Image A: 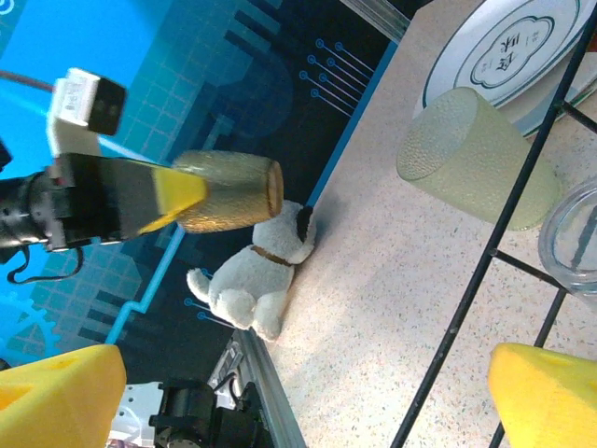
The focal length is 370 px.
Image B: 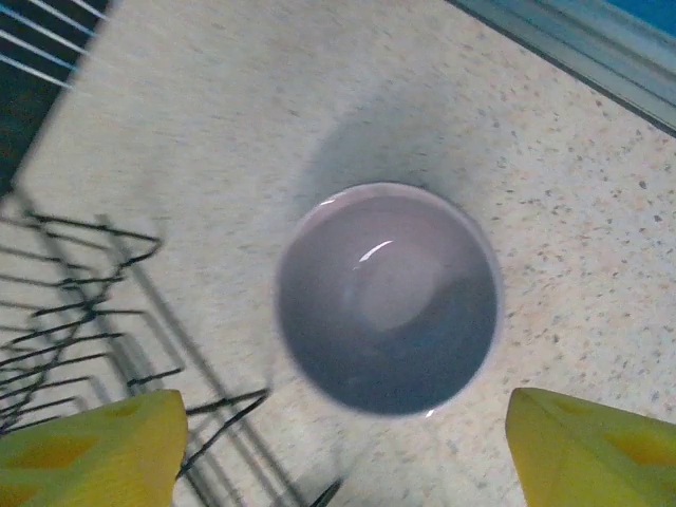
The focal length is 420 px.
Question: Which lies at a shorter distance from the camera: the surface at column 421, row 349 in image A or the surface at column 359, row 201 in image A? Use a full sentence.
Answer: Of the surface at column 421, row 349 in image A and the surface at column 359, row 201 in image A, nearest the camera position is the surface at column 421, row 349 in image A.

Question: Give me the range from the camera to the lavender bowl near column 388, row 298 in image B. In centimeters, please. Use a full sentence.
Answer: The lavender bowl near column 388, row 298 in image B appears at a camera distance of 26.0 cm.

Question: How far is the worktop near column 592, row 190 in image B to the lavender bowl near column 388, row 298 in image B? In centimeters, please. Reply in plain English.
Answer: Straight-line distance, the worktop near column 592, row 190 in image B to the lavender bowl near column 388, row 298 in image B: 12.9 cm.

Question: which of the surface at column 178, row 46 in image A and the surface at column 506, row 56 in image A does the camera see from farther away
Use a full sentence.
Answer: For the surface at column 178, row 46 in image A versus the surface at column 506, row 56 in image A, the deeper object is the surface at column 178, row 46 in image A.

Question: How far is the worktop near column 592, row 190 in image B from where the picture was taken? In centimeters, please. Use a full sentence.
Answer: The worktop near column 592, row 190 in image B sits 22.1 cm from the camera.

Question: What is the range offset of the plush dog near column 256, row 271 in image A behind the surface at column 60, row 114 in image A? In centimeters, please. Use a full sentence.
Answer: Along the optical axis, the plush dog near column 256, row 271 in image A lies beyond the surface at column 60, row 114 in image A by 34.5 cm.

